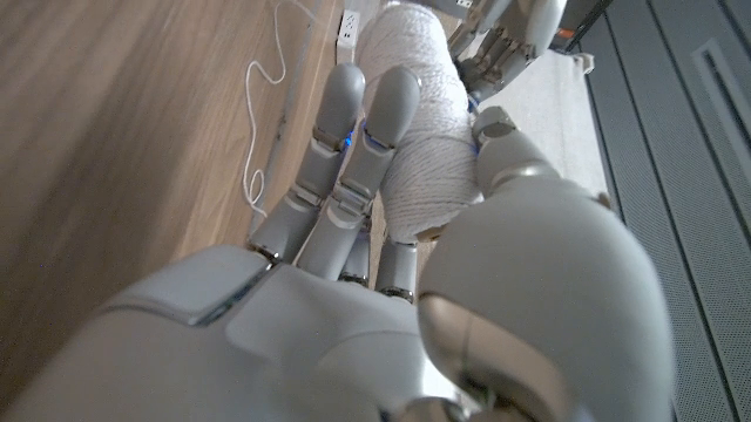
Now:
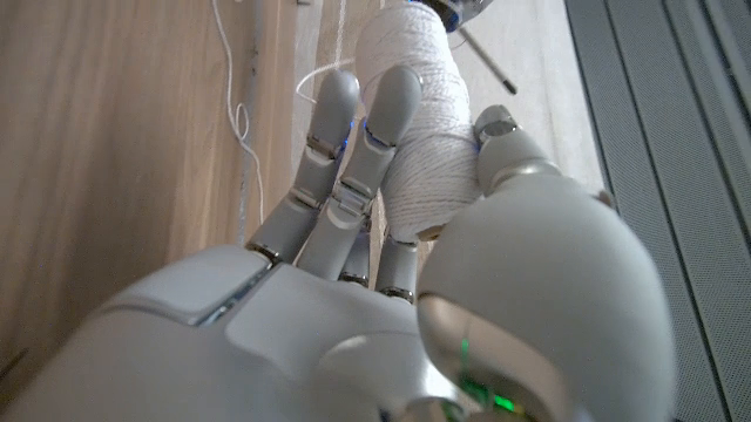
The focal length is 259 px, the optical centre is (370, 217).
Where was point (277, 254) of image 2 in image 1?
on the gripper
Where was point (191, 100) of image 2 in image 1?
[204, 179]
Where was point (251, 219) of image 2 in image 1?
hidden
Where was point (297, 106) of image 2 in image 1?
hidden
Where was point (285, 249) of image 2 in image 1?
on the gripper
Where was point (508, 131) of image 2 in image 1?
on the gripper
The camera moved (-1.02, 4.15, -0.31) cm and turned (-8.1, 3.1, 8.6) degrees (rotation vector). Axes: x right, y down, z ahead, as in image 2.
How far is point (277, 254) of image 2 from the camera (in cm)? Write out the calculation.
In image 1: it moves with the camera, so can't triangulate
Estimated depth: about 9.1 cm
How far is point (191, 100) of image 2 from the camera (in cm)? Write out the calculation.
In image 1: (204, 179)
Lens distortion: small, but non-square pixels can throw off triangulation
Estimated depth: about 17.5 cm
